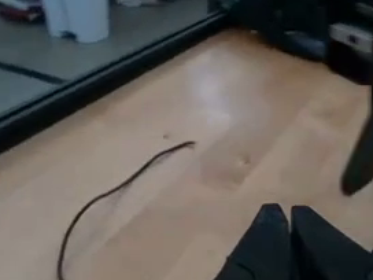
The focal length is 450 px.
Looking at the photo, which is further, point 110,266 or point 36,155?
point 36,155

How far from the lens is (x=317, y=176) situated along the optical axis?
0.311m

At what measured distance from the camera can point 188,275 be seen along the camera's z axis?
239 mm

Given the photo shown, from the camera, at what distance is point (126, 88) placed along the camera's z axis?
44.1 cm

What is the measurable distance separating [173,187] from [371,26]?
0.162m

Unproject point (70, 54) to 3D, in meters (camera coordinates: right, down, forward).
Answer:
(-0.634, -0.478, 2.616)

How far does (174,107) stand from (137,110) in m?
0.032

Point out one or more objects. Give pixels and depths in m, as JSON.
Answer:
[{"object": "wooden table", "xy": [107, 208], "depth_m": 0.290}]

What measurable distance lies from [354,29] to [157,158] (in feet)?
0.564

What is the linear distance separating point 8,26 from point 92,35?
59.1cm

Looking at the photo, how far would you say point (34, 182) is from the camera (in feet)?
1.037

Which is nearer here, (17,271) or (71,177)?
(17,271)

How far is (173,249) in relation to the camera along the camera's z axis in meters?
0.256

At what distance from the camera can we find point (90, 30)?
9.157ft

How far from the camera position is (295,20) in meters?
0.522

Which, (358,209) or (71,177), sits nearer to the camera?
(358,209)

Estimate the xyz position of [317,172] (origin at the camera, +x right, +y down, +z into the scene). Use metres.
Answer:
(0.096, 0.024, 0.314)

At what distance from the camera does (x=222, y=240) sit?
0.259 meters
